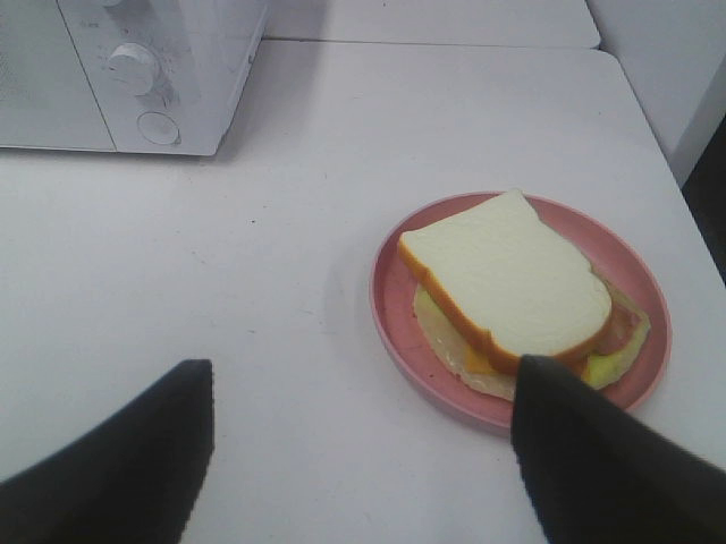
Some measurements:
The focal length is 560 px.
Q: How far must I translate sideways so my jaws align with the pink plate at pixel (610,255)? No need to be exact. Spell it out.
A: right: twenty centimetres
Q: What's the approach distance from the fingertips to the microwave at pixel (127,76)? No need to be exact. Spell it out.
A: thirty-seven centimetres
Q: left shift needed to align gripper with the microwave?
A: yes
Q: Along the direction of approach, how far does the sandwich lie ahead of the tips? No need to be exact. Spell it out.
A: twenty-four centimetres
